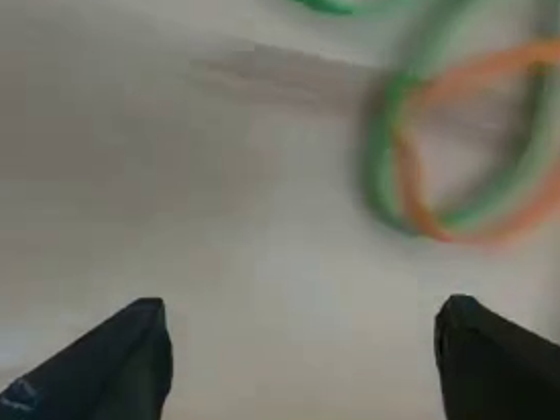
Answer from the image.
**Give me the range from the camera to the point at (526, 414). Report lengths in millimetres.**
79 millimetres

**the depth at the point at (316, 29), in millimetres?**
143 millimetres

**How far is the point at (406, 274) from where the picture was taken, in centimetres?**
16.8 centimetres

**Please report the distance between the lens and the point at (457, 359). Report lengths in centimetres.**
9.7 centimetres

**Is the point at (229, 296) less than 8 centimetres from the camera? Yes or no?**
No

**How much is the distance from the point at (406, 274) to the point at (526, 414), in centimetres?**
8.9 centimetres

